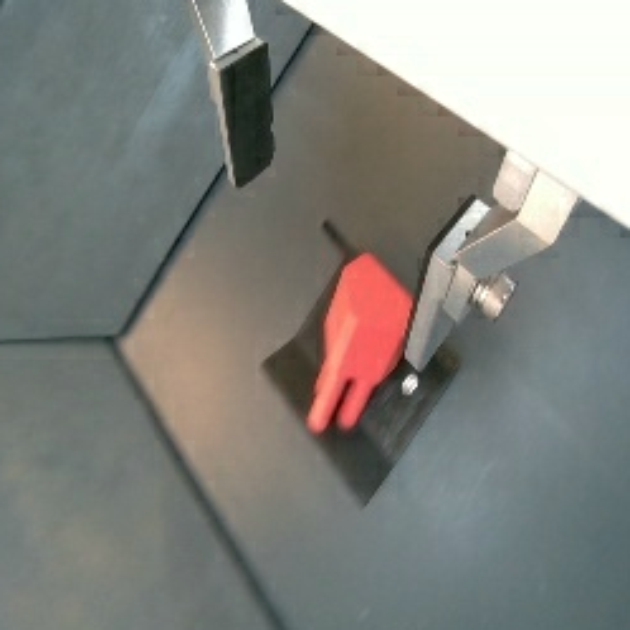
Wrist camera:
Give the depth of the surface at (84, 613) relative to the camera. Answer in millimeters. 306 mm
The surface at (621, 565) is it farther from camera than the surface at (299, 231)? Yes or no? no
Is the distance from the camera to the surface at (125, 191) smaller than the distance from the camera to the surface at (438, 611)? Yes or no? no
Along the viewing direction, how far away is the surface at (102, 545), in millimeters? 332 mm
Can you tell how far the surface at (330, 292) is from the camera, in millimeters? 353 mm
